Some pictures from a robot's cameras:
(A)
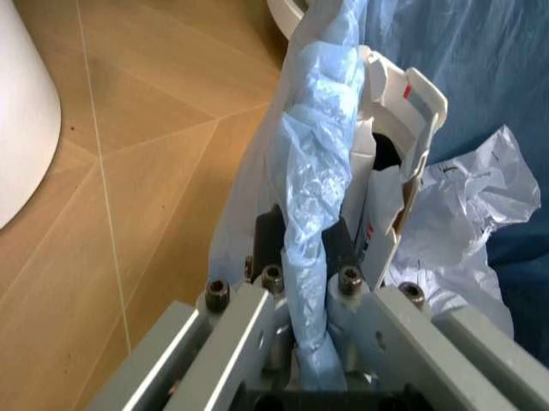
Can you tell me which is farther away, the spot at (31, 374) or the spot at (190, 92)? the spot at (190, 92)
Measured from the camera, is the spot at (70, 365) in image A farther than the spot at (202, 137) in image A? no
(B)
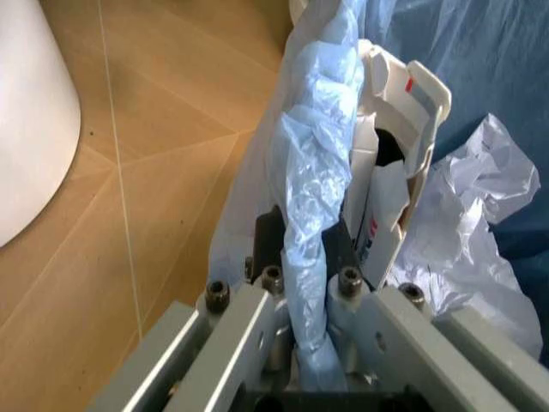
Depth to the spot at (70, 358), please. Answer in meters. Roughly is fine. 0.34 meters
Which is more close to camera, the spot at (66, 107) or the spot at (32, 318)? the spot at (32, 318)
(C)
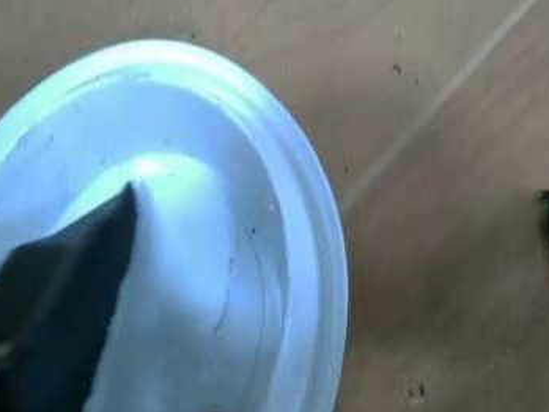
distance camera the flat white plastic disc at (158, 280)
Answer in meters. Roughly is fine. 0.13 meters
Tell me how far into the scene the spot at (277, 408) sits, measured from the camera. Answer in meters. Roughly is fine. 0.11 meters
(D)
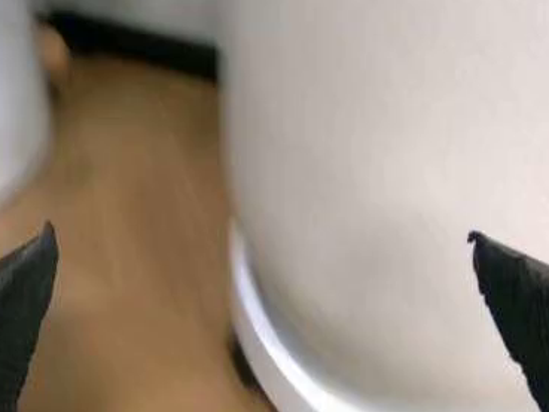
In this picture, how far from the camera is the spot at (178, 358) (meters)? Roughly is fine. 0.57 meters
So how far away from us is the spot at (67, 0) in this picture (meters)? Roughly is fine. 1.03 meters
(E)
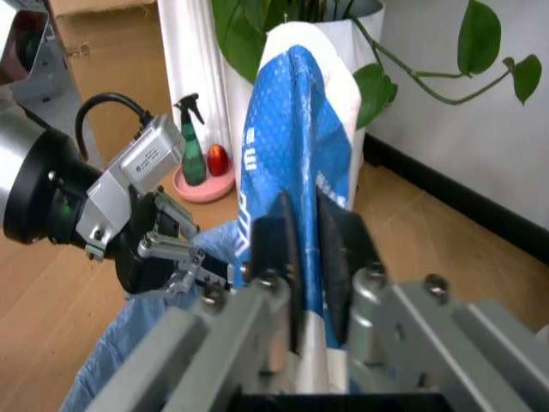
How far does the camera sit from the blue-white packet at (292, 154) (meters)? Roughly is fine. 0.12 meters
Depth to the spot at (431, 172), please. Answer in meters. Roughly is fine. 0.86 meters
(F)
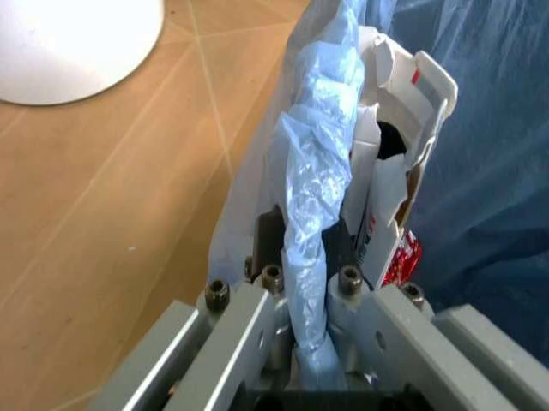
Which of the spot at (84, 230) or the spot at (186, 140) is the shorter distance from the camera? the spot at (84, 230)
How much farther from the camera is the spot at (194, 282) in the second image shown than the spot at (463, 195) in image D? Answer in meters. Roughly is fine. 0.13 meters
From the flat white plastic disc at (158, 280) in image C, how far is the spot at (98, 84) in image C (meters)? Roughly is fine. 0.04 meters
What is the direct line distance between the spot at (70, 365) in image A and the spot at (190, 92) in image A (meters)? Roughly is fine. 0.38 meters
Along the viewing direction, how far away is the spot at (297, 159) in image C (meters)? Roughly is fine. 0.12 meters
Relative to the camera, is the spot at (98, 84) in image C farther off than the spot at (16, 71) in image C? no
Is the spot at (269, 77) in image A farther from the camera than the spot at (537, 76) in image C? yes
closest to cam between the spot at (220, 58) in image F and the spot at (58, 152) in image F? the spot at (58, 152) in image F
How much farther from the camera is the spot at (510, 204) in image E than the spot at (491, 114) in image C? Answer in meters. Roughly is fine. 0.57 meters
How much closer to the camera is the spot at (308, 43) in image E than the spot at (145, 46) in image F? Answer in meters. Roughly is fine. 0.33 meters
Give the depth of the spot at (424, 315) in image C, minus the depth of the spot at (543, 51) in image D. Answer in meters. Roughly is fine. -0.10 meters
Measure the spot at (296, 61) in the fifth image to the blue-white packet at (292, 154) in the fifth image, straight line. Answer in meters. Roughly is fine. 0.03 meters
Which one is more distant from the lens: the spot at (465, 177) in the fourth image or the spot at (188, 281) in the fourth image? the spot at (188, 281) in the fourth image
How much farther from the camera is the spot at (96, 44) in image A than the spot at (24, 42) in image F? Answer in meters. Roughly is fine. 0.19 meters
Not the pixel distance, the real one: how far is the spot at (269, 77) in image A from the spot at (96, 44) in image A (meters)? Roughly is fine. 0.34 meters
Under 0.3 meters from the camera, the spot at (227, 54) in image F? no
